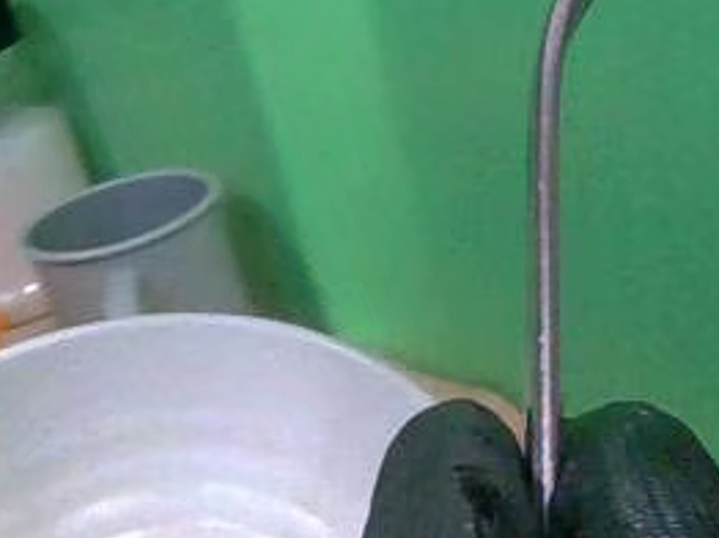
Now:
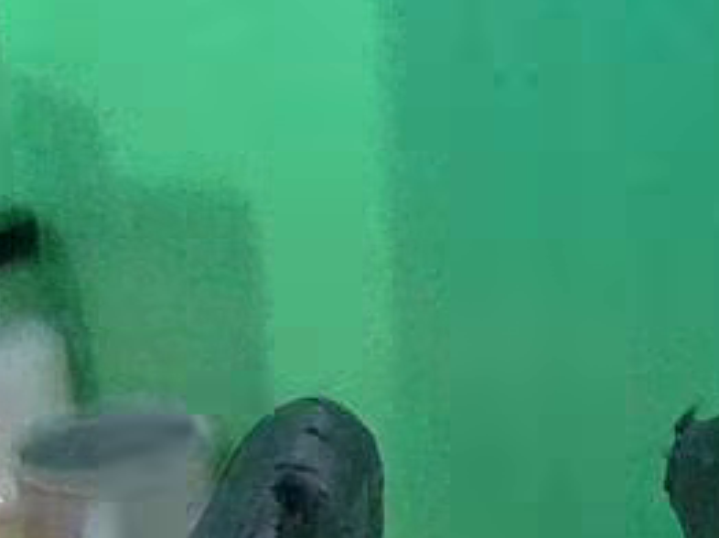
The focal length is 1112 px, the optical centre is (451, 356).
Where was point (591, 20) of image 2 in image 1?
out of view
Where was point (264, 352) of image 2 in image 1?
[260, 101]
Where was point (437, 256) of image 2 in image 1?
out of view
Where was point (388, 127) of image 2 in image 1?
out of view
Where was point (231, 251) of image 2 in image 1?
out of view
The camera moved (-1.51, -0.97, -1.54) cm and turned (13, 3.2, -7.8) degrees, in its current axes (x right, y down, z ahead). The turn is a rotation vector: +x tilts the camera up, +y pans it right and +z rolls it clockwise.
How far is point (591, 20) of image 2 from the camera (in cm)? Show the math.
Same point in image 1: out of view, so can't triangulate
Depth by eye ≈ 29.6 cm
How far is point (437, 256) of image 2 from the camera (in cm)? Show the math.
Same point in image 1: out of view, so can't triangulate
Depth by eye ≈ 36.4 cm
